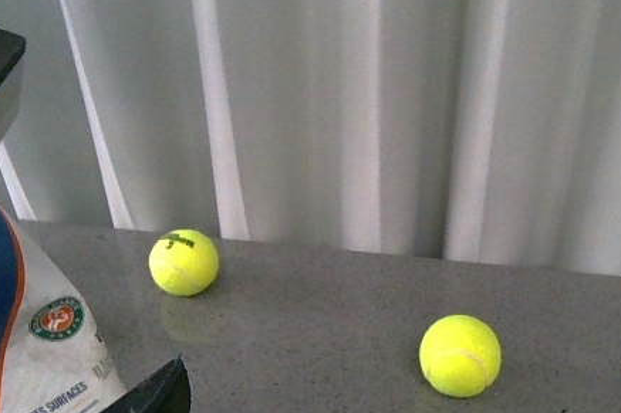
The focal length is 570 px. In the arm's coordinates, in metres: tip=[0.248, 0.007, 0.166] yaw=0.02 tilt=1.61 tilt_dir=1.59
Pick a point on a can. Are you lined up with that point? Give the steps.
Can: at (14, 366)
Where the gripper would land if it went straight down: below the picture
Error right in the picture ≈ -0.159 m
Error up in the picture ≈ 0.108 m
Picture right, in the arm's axes = (cos(yaw), sin(yaw)) = (cos(0.02), sin(0.02)) = (1.000, 0.020)
Picture up, in the arm's axes = (-sin(yaw), cos(yaw)) = (-0.020, 1.000)
Move = error right · picture right + error up · picture up = -0.159 · (1.000, 0.020) + 0.108 · (-0.020, 1.000) = (-0.161, 0.105) m
New position = tip + move = (0.248, 0.007) + (-0.161, 0.105) = (0.087, 0.112) m
Distance to move = √((-0.161)² + 0.105²) = 0.192 m
Lined up (within 0.02 m)? 0.192 ≥ 0.02, so no
